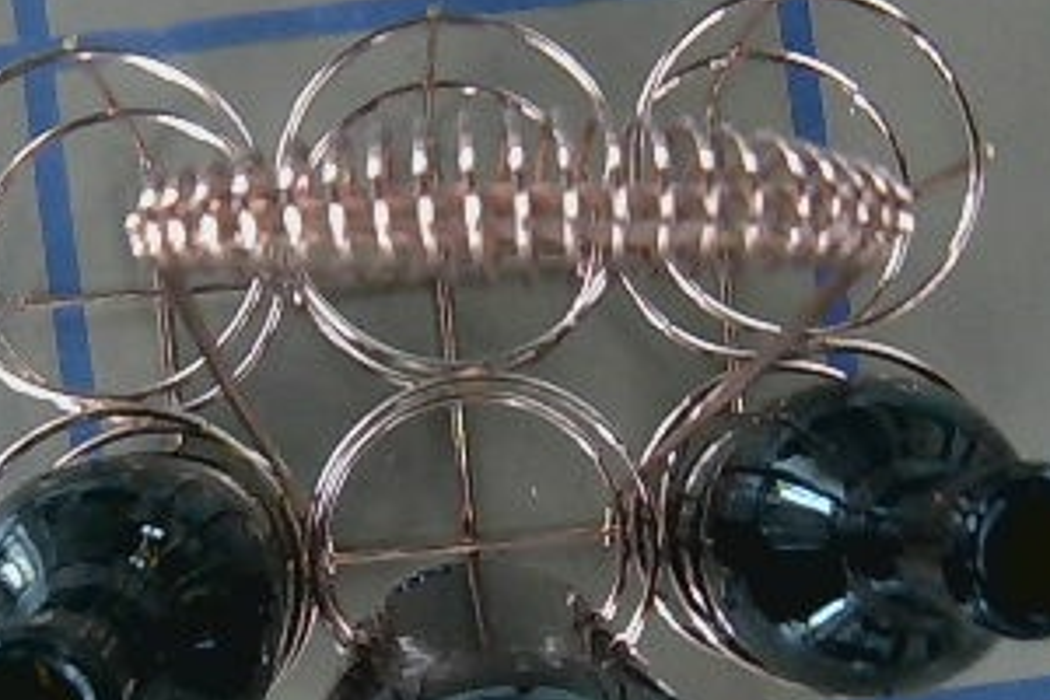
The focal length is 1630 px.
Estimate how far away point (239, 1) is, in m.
0.506
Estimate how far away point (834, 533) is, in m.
0.331
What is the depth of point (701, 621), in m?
0.398
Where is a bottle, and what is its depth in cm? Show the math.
Position in the image: (866, 533)
Edge pixels: (831, 382), (947, 678)
Size in the image = sqrt((947 - 831)**2 + (678 - 382)**2) = 318 px
True size ~ 6.8 cm
Depth = focal length * true size / size in the image = 1630 * 6.8 / 318 = 34.9 cm
